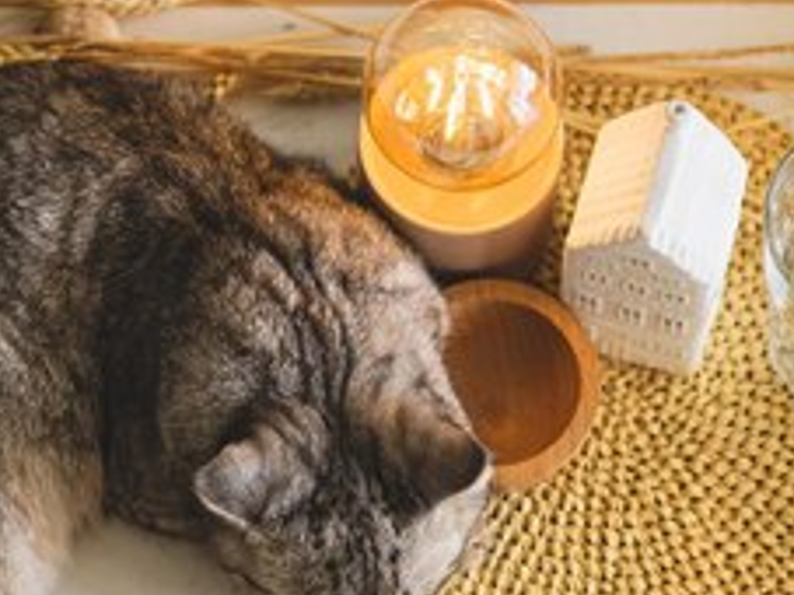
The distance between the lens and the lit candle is 102.3 cm.
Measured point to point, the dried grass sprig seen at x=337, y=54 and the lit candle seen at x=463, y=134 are 8.2 cm apart.
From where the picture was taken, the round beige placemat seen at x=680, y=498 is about 103.8 cm away.
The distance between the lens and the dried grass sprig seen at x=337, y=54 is 108.2 cm.
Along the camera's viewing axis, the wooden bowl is 104.4 cm out.
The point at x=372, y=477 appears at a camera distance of 96.0 cm.
